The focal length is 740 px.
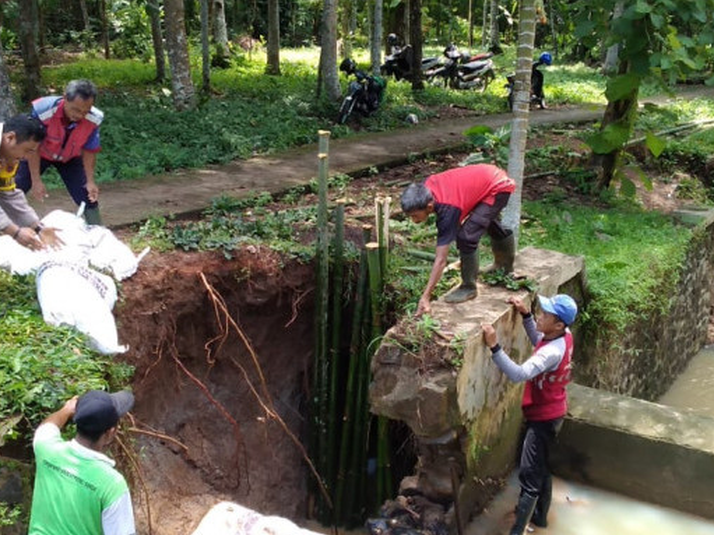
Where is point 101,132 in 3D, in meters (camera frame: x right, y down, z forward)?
(-3.46, -1.83, 10.05)

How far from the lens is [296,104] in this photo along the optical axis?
1289 centimetres

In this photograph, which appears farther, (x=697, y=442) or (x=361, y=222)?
(x=361, y=222)

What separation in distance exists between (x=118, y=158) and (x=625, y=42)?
5.98 m

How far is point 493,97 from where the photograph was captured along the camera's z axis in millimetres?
16718

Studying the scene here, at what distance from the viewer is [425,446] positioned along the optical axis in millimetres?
4753

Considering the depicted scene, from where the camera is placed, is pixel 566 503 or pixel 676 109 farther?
pixel 676 109

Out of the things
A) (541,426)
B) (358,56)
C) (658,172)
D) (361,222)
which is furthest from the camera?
(358,56)

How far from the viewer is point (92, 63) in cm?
1677

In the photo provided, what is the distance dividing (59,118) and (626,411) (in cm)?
467

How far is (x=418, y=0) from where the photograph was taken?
49.2 ft

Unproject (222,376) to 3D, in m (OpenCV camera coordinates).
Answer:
(-1.17, 0.95, 6.44)

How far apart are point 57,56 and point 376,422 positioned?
1529cm

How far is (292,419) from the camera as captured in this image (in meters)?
6.75

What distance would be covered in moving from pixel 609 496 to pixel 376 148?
21.9 feet

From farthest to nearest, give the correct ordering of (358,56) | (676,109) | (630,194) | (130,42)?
(358,56)
(130,42)
(676,109)
(630,194)

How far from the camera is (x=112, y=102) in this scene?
12.1 m

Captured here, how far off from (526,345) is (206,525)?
8.48 ft

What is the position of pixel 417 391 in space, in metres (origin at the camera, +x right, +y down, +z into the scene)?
(0.36, 0.75, 4.46)

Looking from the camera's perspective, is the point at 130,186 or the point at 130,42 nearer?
the point at 130,186

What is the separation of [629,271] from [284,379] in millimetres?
3513

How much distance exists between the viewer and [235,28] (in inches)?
895

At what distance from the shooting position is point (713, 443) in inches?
197
